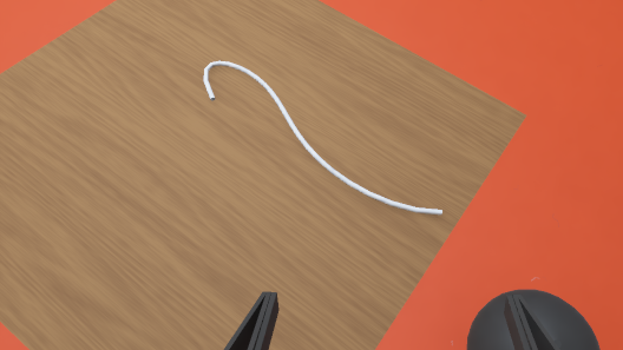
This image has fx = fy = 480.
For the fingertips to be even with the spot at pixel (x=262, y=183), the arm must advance sixteen centimetres.
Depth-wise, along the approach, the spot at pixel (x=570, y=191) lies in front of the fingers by seventeen centimetres.
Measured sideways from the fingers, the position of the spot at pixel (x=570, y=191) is thirteen centimetres to the right.
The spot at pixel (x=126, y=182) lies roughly twenty-three centimetres from the fingertips.
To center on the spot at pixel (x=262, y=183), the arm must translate left.
